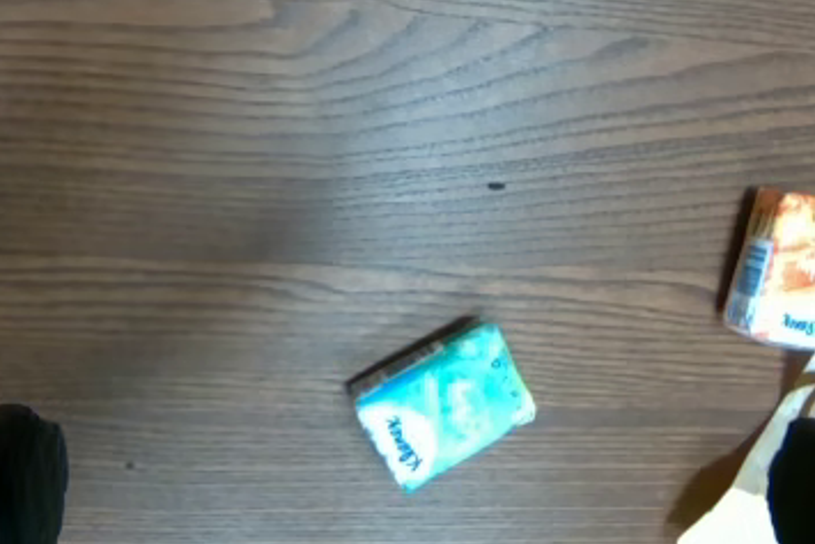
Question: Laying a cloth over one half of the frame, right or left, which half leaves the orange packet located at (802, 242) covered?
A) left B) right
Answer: B

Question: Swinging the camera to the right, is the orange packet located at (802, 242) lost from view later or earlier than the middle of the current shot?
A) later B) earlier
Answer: A

